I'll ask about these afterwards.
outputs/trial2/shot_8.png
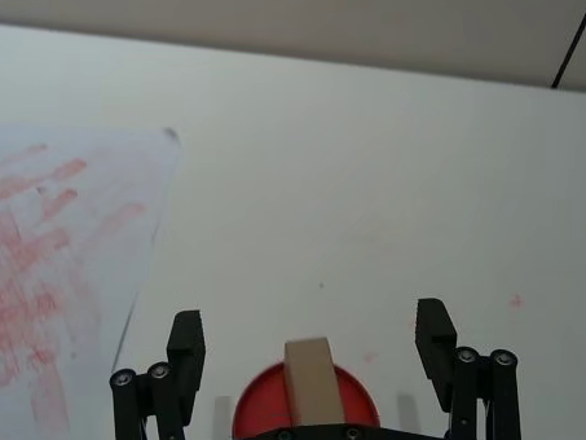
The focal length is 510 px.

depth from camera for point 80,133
~13.3in
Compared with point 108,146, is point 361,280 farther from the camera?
no
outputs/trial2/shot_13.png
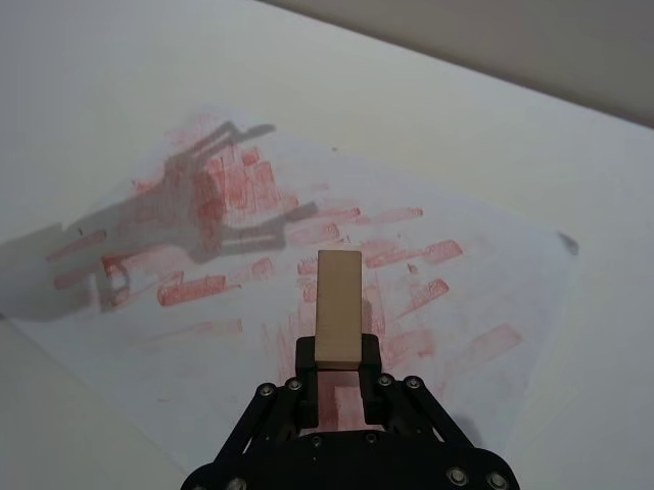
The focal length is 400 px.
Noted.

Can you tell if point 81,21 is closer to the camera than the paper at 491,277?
no
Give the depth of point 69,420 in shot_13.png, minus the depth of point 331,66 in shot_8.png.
-7.6in
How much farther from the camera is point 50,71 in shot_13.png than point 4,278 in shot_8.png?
2.9in
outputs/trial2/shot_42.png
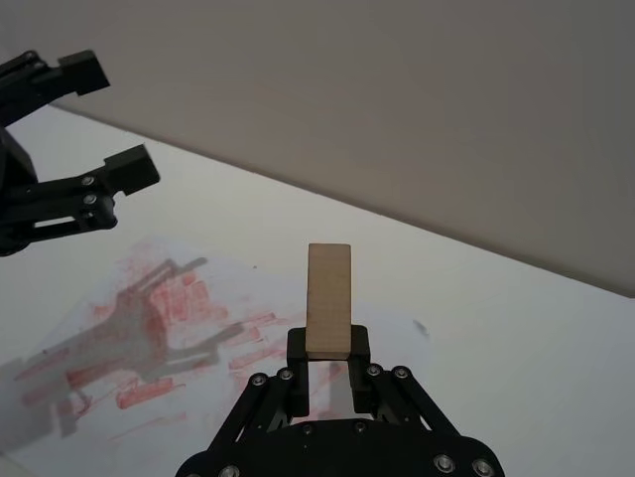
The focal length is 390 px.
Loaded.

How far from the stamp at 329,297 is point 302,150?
~10.9in
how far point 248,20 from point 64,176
~10.9in
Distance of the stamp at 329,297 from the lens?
~6.4in
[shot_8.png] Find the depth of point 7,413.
~9.2in
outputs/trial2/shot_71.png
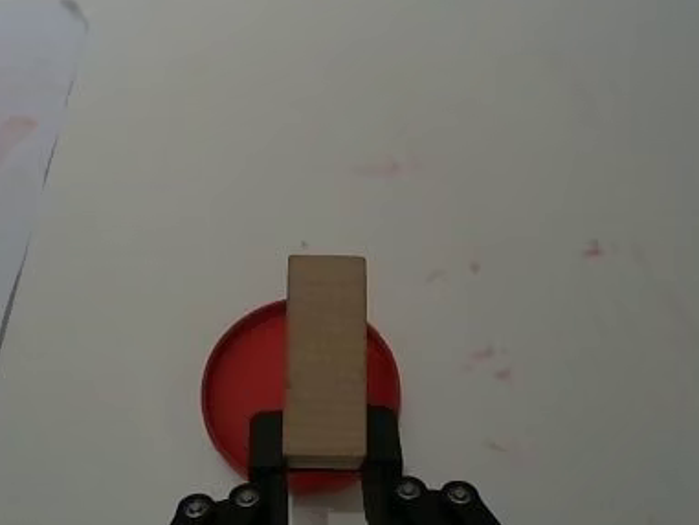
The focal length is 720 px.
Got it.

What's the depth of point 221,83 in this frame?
~11.6in
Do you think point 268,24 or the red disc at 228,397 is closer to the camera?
the red disc at 228,397
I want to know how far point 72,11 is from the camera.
~12.2in
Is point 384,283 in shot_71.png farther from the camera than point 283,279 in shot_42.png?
no
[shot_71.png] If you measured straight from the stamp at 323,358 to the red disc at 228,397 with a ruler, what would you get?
~3.1in
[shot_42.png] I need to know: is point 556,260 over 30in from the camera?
no
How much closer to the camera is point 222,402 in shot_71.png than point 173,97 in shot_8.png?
5.4in
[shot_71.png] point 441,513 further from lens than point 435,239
no
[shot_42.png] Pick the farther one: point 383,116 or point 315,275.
point 383,116
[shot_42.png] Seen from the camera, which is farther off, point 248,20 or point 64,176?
point 64,176
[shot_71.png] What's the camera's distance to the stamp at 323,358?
~6.4in
